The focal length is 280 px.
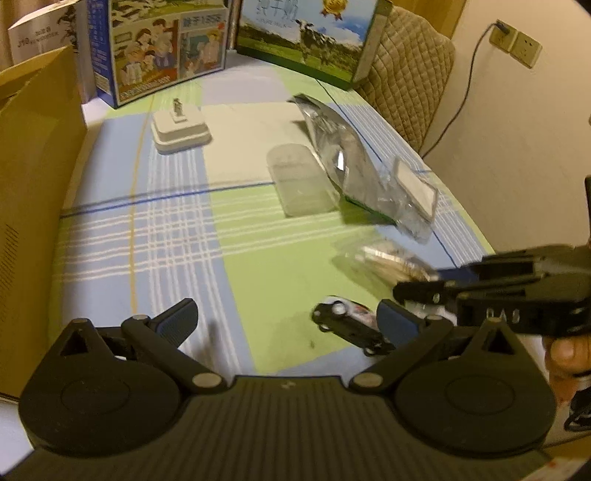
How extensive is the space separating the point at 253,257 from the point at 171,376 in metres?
0.162

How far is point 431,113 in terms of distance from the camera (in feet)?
2.555

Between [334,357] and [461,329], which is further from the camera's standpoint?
[334,357]

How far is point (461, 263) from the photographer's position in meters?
0.259

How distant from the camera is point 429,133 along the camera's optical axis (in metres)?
0.840

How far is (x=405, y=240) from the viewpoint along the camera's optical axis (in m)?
0.264

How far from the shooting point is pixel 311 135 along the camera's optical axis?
317 millimetres

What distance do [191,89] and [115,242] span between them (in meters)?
0.294

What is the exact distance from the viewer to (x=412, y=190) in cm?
25.0

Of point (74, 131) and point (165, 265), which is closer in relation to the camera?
point (165, 265)

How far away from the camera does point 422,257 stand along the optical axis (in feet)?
0.834

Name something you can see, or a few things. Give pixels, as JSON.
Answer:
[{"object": "small black-and-white toy car", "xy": [347, 324]}]

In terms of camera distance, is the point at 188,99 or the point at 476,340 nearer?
the point at 476,340

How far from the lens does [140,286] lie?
0.611 ft

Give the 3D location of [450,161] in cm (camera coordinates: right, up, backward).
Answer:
(54.7, 24.5, -78.8)

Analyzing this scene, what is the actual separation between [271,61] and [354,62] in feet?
0.585

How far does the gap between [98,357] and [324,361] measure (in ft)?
0.504

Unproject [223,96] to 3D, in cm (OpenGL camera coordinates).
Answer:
(-9.9, 21.0, -37.5)
